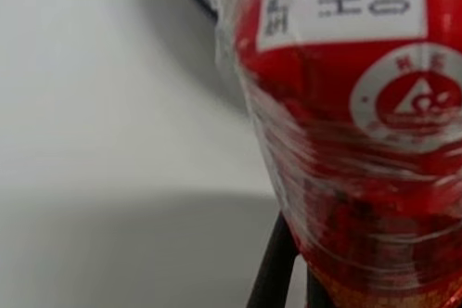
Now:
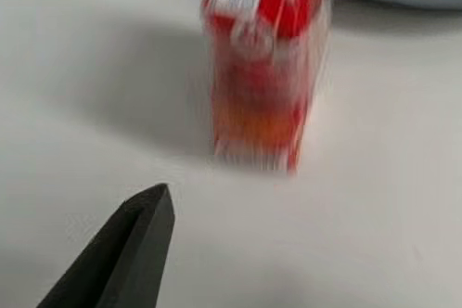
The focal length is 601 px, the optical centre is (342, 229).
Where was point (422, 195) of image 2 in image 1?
out of view
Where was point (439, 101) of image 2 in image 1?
out of view
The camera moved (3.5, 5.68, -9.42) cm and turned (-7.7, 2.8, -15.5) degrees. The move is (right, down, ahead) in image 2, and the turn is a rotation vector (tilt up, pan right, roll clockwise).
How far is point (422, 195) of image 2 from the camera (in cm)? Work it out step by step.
In image 1: out of view, so can't triangulate
Depth by eye ≈ 24.8 cm
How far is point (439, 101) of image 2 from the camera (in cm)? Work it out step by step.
In image 1: out of view, so can't triangulate
Depth by eye ≈ 26.4 cm
